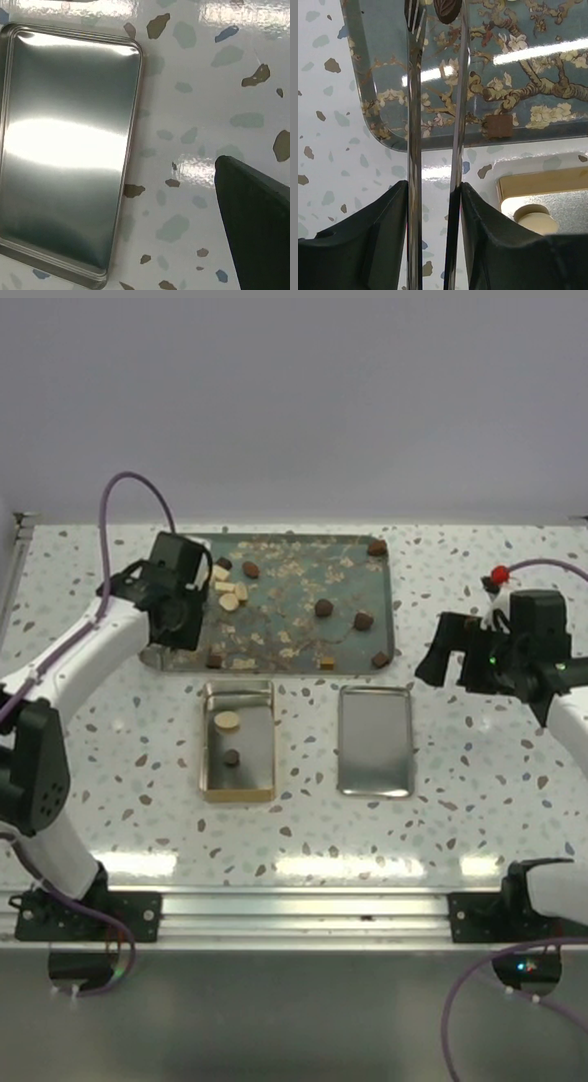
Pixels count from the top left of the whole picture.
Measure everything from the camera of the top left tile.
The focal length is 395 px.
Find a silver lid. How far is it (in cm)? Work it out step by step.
Location: (67, 122)
Opposite edges: (43, 270), (73, 29)
Size in pixels = √((73 - 43)² + (270 - 29)²) = 243 px
True size ≈ 19.6 cm
Distance = focal length × true size / size in pixels = 395 × 19.6 / 243 = 31.9 cm
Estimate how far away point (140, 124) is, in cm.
28.4
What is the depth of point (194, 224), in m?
0.278
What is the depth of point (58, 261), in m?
0.325
